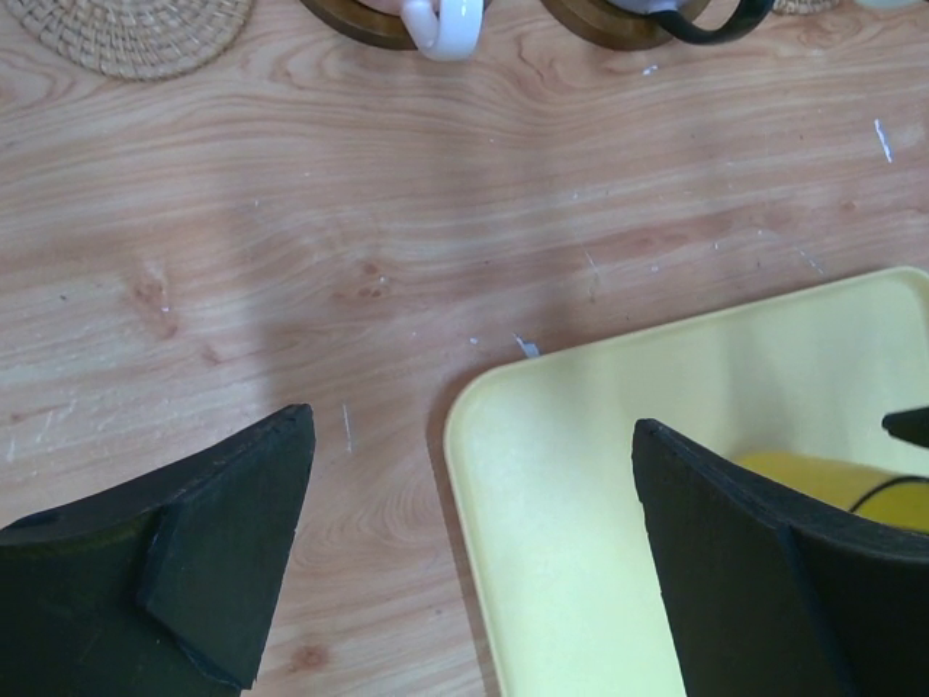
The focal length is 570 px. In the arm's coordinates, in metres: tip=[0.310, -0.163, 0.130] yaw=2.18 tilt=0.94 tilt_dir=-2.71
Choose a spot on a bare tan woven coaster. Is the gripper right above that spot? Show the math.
Bare tan woven coaster: pixel (131, 39)
Going straight down, the gripper lands at: (413, 404)
Gap right in the picture ≈ -0.122 m
Gap up in the picture ≈ 0.146 m
Picture right, in the arm's axes = (cos(yaw), sin(yaw)) = (cos(2.18), sin(2.18)) = (-0.572, 0.820)
Picture up, in the arm's axes = (-sin(yaw), cos(yaw)) = (-0.820, -0.572)
Move = gap right × picture right + gap up × picture up = -0.122 × (-0.572, 0.820) + 0.146 × (-0.820, -0.572) = (-0.050, -0.184) m
New position = tip + move = (0.310, -0.163) + (-0.050, -0.184) = (0.260, -0.347) m
Length of the move = √((-0.050)² + (-0.184)²) = 0.191 m
Lined up (within 0.02 m)? 0.191 ≥ 0.02, so no
